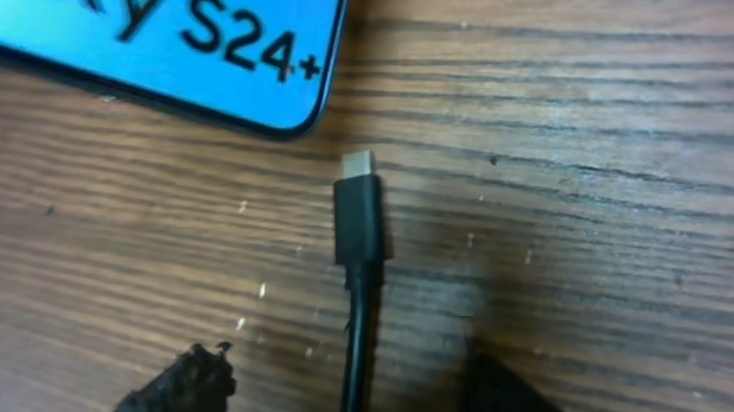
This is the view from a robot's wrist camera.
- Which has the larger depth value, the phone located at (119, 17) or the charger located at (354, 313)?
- the charger
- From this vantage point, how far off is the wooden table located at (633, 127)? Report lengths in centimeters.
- 9.8 cm
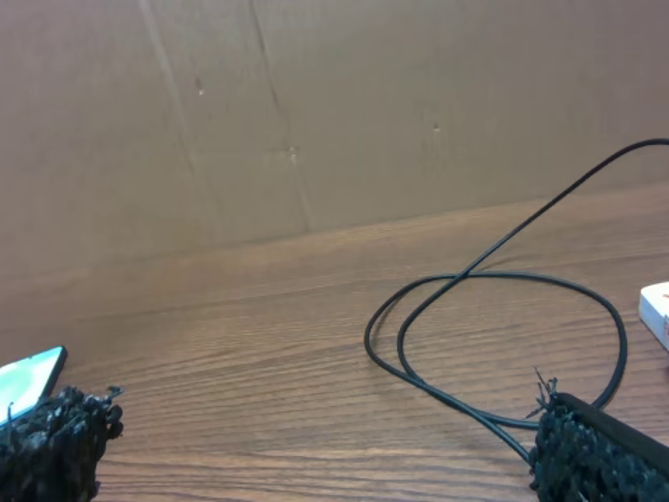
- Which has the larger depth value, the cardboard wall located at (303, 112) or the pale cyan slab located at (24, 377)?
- the cardboard wall
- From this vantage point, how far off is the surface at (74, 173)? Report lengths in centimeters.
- 65.6 cm
